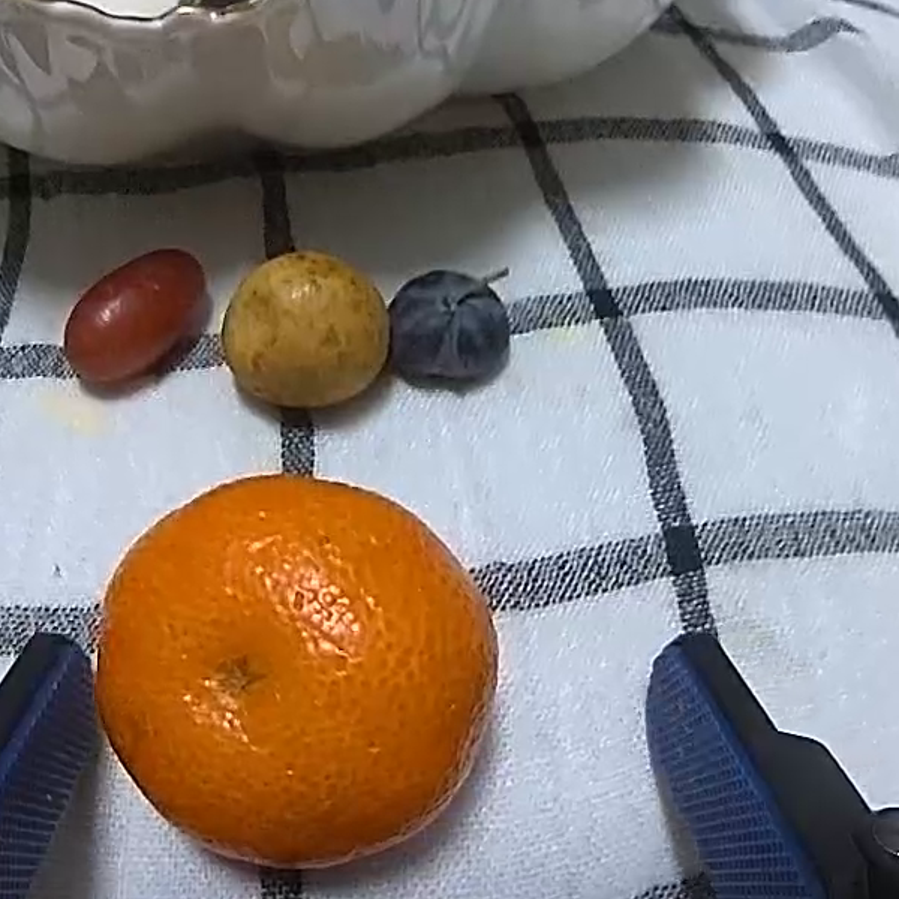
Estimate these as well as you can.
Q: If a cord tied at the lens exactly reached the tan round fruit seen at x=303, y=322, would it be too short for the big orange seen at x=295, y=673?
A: no
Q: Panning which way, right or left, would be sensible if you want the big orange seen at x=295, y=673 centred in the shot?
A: left
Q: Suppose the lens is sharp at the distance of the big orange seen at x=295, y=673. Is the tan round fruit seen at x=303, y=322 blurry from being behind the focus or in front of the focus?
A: behind the focus
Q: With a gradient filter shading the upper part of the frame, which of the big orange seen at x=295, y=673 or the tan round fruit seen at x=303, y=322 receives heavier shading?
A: the tan round fruit
